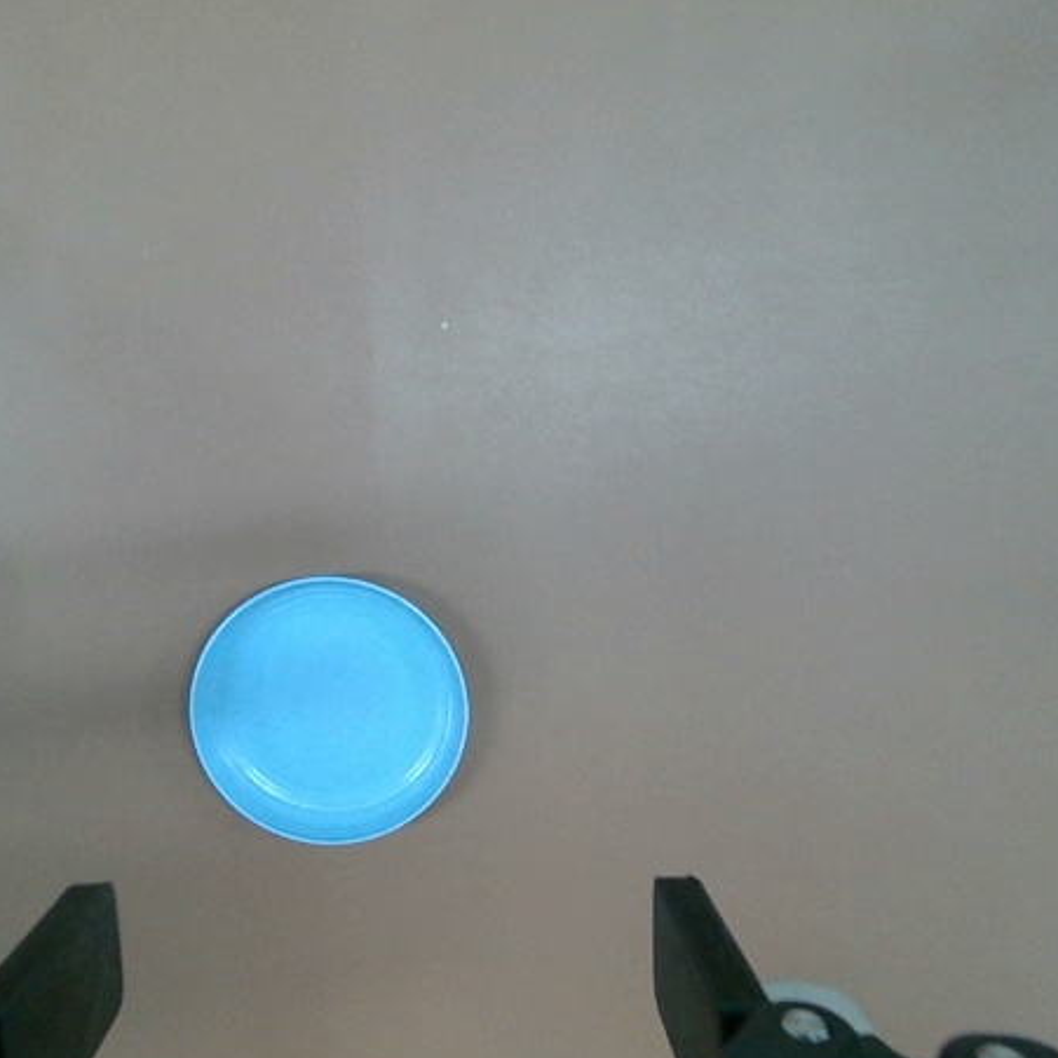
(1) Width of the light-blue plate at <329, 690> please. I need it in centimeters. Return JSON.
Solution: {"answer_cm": 19.7}
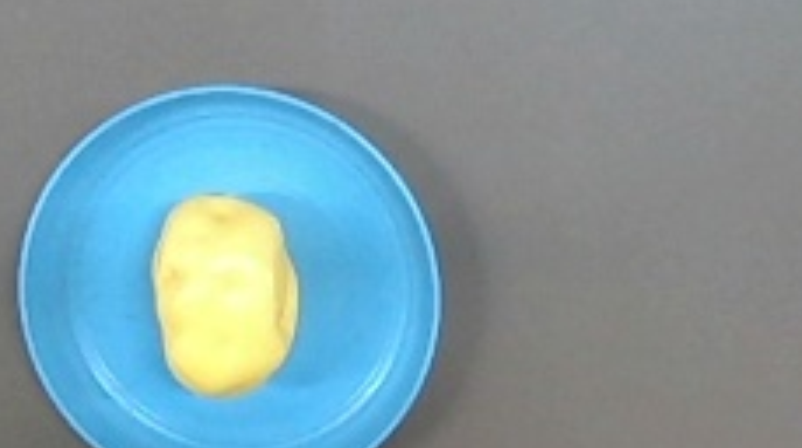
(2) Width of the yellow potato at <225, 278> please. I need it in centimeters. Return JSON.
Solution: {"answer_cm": 6.2}
